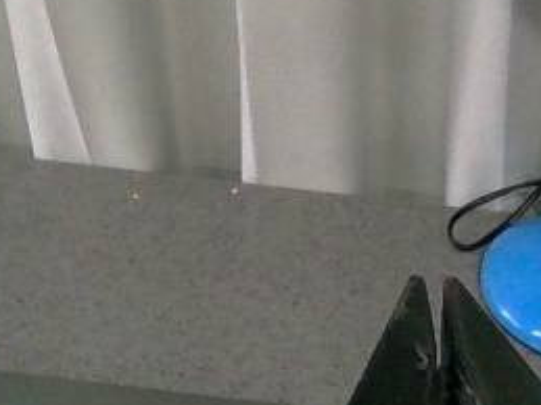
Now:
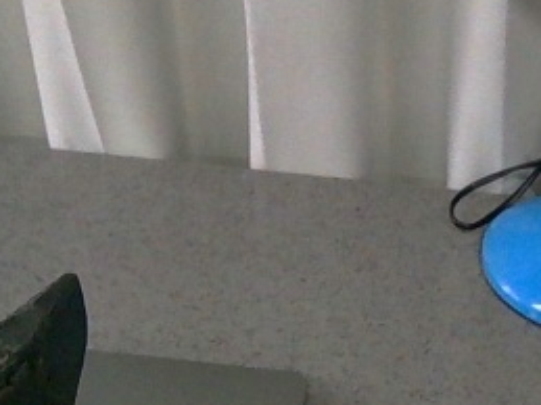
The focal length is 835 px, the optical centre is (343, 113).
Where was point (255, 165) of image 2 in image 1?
[247, 179]
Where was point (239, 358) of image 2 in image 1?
[227, 387]
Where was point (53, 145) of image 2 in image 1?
[37, 155]
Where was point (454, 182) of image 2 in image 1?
[453, 200]
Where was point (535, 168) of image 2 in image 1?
[537, 186]
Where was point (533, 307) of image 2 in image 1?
[534, 335]
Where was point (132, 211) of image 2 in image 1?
[118, 227]
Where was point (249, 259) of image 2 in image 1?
[239, 280]
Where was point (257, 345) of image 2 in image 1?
[247, 373]
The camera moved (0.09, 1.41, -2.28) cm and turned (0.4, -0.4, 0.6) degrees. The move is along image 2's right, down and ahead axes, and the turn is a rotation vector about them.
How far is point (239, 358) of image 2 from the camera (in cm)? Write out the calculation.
In image 1: (227, 387)
Lens distortion: small
Corrected for the turn = (227, 387) rotated by (-0.4, 0.4, -0.6) degrees = (236, 394)
Parallax in y = 394 - 358 = 36 px
Pixels from centre = 394 - 113 = 281 px
Depth = (focal length * move down - pixels from centre * move ahead) / parallax = (835 * 1.41 - 281 * (-2.28)) / 36 = (1177.35 - (-640.68)) / 36 = 1818.03 / 36 = 50.5 cm
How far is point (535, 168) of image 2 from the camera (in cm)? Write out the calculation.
In image 1: (537, 186)
Lens distortion: small
Corrected for the turn = (537, 186) rotated by (-0.4, 0.4, -0.6) degrees = (544, 190)
Parallax in y = 190 - 168 = 22 px
Pixels from centre = 190 - 113 = 77 px
Depth = (focal length * move down - pixels from centre * move ahead) / parallax = (835 * 1.41 - 77 * (-2.28)) / 22 = (1177.35 - (-175.56)) / 22 = 1352.91 / 22 = 61.5 cm
